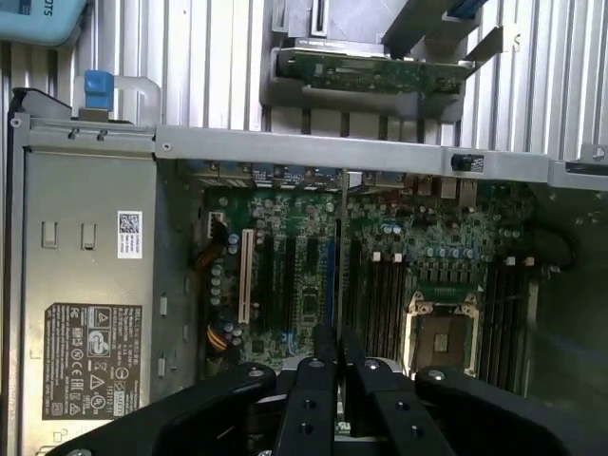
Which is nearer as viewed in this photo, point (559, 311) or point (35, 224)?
point (35, 224)

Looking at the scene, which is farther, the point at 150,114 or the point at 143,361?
the point at 150,114

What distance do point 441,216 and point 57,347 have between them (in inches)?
12.94

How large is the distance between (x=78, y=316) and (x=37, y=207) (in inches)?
2.43

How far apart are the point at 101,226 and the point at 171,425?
15.1cm

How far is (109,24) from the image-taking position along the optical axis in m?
0.348

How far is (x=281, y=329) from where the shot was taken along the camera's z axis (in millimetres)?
360

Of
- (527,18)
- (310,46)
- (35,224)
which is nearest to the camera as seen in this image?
(35,224)

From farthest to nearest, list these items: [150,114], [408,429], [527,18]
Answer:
[527,18] > [150,114] > [408,429]

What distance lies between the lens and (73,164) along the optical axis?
0.196 meters

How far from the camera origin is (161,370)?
23.0 cm

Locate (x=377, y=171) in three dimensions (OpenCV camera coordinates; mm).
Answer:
(42, -34, 212)

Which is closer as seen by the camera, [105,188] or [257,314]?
[105,188]

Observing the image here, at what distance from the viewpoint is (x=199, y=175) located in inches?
9.48

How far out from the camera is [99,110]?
0.652 feet

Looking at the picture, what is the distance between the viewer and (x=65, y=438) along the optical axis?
0.203 m

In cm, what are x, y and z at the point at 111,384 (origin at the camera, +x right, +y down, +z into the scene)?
(-10.6, 8.4, 20.4)

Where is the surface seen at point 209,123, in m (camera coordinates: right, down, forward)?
(-0.091, -0.105, 0.361)

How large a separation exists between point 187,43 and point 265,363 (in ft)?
1.041

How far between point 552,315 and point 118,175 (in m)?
0.393

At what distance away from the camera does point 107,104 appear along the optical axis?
0.202 metres

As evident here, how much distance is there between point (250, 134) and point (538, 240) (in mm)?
320

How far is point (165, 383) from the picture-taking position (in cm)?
24.5
